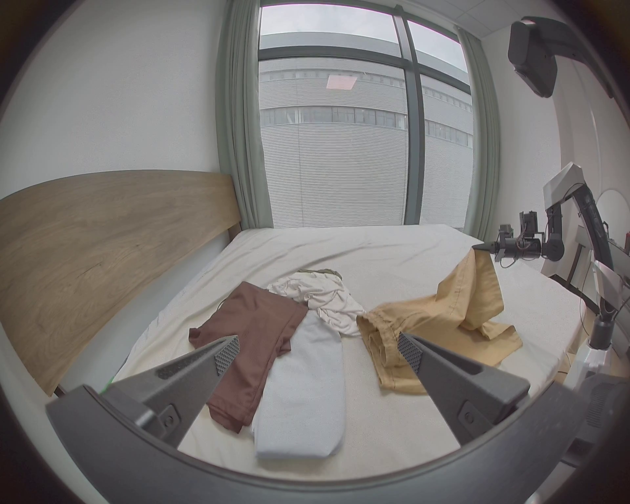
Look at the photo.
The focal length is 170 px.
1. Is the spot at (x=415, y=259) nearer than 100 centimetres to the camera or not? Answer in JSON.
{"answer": true}
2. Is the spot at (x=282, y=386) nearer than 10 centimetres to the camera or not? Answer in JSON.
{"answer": false}
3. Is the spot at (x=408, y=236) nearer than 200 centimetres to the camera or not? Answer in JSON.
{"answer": true}
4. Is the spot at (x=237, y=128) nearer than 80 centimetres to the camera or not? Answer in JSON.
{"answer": false}
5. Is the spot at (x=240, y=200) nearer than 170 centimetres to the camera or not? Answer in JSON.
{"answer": true}
